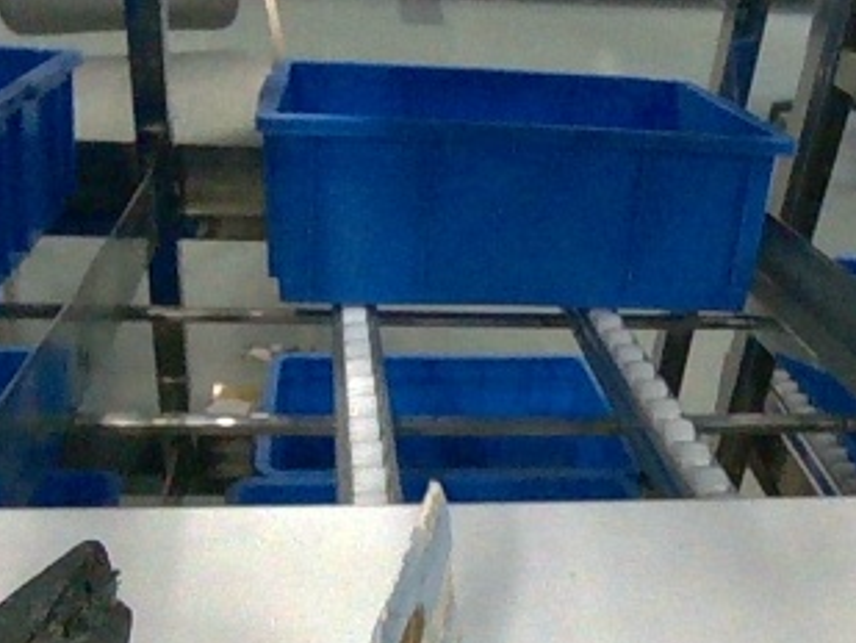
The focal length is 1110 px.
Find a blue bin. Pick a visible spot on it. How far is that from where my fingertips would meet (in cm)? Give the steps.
Where the fingertips would meet: at (583, 578), depth ≈ 10.1 cm
Blue bin: at (422, 184), depth ≈ 96.9 cm
Forward = object depth − fingertip depth = 96.9 − 10.1 = 86.8 cm
Right of the fingertips ≈ -6.3 cm
Down from the fingertips ≈ -14.7 cm
Distance = √(forward² + right² + down²) = √(86.8² + (-6.3)² + (-14.7)²) = 88.3 cm
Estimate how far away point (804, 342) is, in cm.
104.7
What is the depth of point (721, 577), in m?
0.565
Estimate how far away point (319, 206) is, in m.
0.964
